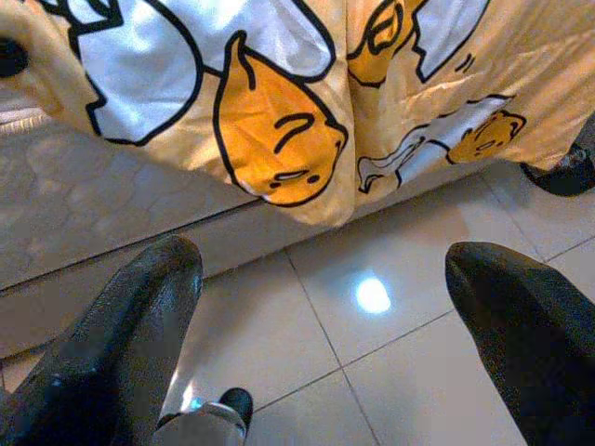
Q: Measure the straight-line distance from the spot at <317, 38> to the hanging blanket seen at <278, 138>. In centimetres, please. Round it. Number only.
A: 9
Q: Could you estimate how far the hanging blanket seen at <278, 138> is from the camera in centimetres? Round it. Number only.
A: 35
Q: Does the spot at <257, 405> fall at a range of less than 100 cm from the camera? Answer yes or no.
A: Yes.
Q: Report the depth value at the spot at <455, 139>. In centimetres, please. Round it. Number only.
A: 56
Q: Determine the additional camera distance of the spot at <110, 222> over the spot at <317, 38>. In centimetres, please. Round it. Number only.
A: 15
